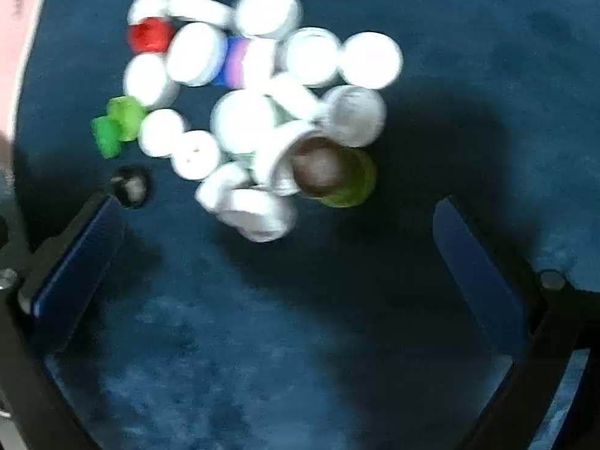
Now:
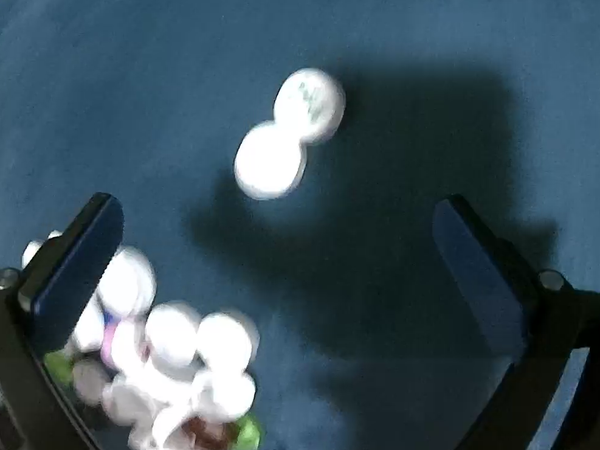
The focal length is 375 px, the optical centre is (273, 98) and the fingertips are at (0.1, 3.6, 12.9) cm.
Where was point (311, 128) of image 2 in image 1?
out of view
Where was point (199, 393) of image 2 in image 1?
[328, 110]
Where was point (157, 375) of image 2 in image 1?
[287, 85]
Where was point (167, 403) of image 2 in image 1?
[292, 115]
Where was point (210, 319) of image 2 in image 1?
[360, 35]
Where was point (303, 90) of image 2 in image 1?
out of view
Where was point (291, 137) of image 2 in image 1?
out of view
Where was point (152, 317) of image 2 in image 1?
[288, 39]
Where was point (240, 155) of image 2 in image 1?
out of view
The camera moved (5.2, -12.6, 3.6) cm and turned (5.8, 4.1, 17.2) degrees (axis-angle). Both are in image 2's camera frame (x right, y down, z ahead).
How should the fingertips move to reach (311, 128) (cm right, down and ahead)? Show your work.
Same point in image 1: out of view, so can't triangulate
Estimated depth ≈ 15.7 cm
Right of the camera = (x − centre x) × depth ÷ focal length = (311 − 273) × 15.7 ÷ 375 = 1.6 cm
Down from the camera = (y − centre y) × depth ÷ focal length = (128 − 98) × 15.7 ÷ 375 = 1.3 cm
From the fingertips = (right, down, depth) − fingertips = (1.6, 1.3, 15.7) − (0.1, 3.6, 12.9) = (1.5, -2.3, 2.8) cm
Would the fingertips close on that exact spot? no
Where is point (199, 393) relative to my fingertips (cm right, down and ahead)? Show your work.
Same point in image 1: (328, 110)
Lens distortion: too large to triangulate
Estimated depth ≈ 13.8 cm
Right of the camera ≈ -3.6 cm
Down from the camera ≈ 14.3 cm
From the fingertips = (right, down, depth) − fingertips = (-3.6, 14.3, 13.8) − (0.1, 3.6, 12.9) = (-3.7, 10.7, 0.9) cm
Would the fingertips close on that exact spot? no
